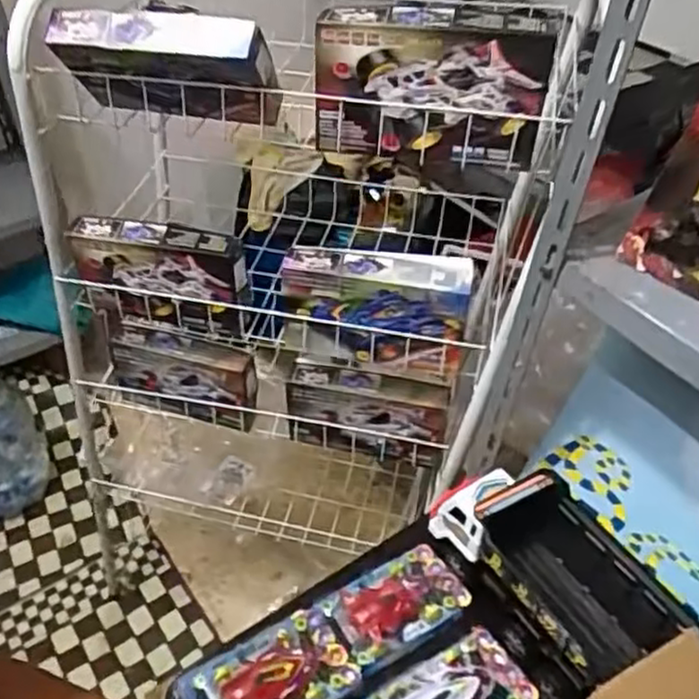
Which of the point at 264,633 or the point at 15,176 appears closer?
the point at 264,633

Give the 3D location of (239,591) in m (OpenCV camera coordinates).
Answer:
(-0.267, 0.584, 1.728)

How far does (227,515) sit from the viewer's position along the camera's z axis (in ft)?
4.314

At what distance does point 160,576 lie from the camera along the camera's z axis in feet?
5.657

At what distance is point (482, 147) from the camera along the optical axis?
77.6cm

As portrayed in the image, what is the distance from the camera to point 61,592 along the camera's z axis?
5.526 ft

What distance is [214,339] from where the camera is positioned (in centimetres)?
106.6

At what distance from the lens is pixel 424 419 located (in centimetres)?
102.8

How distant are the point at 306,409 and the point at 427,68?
52.6 cm

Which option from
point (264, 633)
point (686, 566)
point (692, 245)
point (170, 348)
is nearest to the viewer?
point (692, 245)

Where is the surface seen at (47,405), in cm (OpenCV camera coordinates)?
(-90.7, 16.8, 208.4)

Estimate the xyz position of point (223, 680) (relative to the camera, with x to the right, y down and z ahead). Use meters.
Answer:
(-0.132, 0.344, 0.746)

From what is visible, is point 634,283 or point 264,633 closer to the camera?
point 634,283

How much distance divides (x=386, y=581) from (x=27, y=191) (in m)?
1.384

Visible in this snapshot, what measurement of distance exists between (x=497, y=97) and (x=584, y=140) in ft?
0.390

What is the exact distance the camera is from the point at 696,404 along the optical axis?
0.876 metres

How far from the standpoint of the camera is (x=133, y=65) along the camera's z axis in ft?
2.516

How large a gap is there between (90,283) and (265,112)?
36.8 centimetres

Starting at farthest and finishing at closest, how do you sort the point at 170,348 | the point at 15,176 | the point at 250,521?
1. the point at 15,176
2. the point at 250,521
3. the point at 170,348

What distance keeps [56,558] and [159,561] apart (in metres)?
0.264

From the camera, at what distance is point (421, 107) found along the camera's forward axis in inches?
29.46

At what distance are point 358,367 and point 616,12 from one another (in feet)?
1.822

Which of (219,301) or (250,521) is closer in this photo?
(219,301)
